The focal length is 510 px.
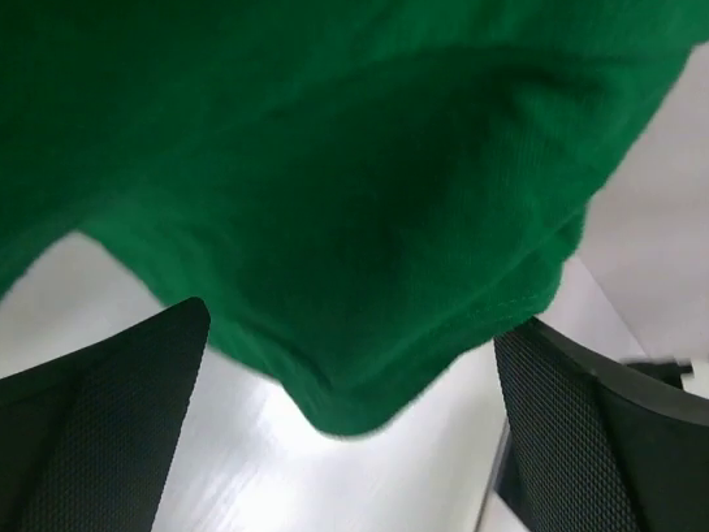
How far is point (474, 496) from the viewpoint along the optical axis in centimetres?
41.9

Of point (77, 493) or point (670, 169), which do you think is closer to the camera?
point (77, 493)

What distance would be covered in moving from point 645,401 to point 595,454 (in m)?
0.01

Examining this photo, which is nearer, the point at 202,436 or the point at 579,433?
the point at 579,433

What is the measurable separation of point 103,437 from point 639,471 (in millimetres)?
88

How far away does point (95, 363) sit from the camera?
3.79 inches

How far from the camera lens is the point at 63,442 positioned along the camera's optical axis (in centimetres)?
8.2

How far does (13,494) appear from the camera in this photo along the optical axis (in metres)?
0.07

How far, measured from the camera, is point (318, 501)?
32.5 centimetres

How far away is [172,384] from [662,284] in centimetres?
71.1

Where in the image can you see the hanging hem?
(367, 380)

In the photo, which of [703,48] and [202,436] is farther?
[703,48]

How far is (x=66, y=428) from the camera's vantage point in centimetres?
8.3

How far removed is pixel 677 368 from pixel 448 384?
0.604ft

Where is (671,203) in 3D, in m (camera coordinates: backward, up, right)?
(-0.603, 0.076, 0.384)

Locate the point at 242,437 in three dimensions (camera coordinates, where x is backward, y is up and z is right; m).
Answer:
(-0.306, -0.101, -0.066)

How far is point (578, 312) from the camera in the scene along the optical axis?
0.65m

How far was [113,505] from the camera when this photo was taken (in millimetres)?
98
